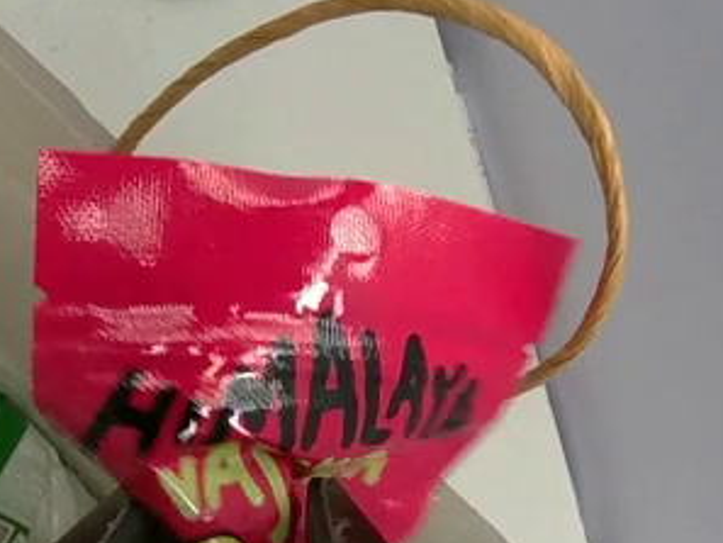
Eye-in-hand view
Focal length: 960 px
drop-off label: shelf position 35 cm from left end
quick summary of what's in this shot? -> A shiny pink packet with black and yellow-green lettering is in front of a tan twisted loop handle, with pale surfaces behind and a bit of green and white packaging at the lower left.
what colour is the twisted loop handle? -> It's a golden tan brown.
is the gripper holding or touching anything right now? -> Yes, the dark fingers at the bottom edge appear to be pinching the shiny pink packet.
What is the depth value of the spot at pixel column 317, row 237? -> Approximately 12.4 cm
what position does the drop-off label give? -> 35 cm from the left end
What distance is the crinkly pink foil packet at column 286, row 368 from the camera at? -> Approximately 12.5 cm
